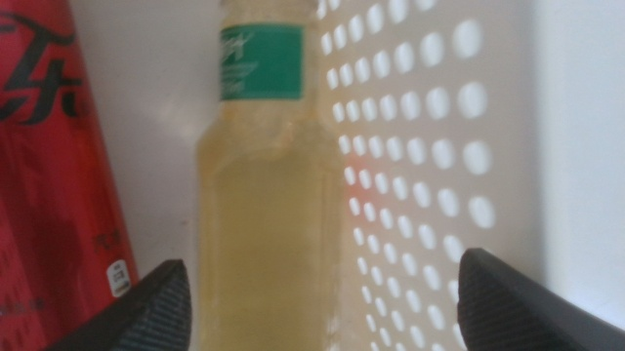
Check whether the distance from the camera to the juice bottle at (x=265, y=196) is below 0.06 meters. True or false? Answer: False
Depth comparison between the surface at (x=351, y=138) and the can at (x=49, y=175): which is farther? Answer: The surface at (x=351, y=138)
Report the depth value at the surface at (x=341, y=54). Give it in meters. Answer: 0.170 meters
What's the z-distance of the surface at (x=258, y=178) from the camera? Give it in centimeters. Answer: 14.6 centimeters
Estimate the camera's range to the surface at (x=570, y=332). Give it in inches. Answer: 3.0 inches
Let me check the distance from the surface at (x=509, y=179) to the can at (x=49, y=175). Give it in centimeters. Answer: 14.5 centimeters
